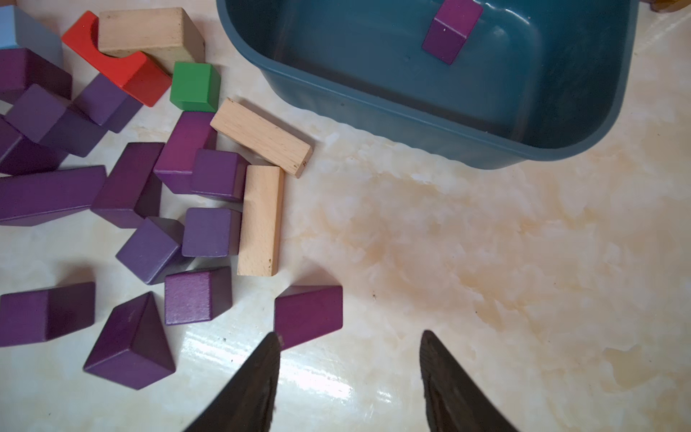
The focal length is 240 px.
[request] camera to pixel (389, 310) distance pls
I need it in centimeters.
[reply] around 18.4 cm
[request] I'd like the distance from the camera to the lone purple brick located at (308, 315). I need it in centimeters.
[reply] around 15.6 cm
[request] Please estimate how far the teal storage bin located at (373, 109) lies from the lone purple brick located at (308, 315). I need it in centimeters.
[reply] around 12.5 cm
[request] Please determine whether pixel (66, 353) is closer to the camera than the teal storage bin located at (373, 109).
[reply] no
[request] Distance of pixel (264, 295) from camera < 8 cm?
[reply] no
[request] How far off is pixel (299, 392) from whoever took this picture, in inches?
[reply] around 6.9 in
